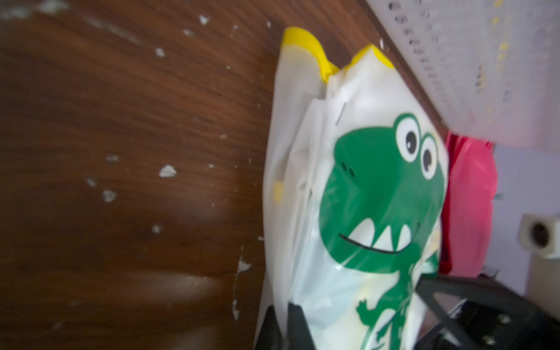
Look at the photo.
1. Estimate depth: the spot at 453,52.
15 centimetres
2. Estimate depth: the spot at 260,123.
10 centimetres
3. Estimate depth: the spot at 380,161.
11 centimetres
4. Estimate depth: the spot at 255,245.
11 centimetres
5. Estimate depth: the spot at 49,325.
6 centimetres
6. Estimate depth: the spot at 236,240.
10 centimetres
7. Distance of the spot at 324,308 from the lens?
10 centimetres
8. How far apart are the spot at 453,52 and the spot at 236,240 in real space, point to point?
18 centimetres
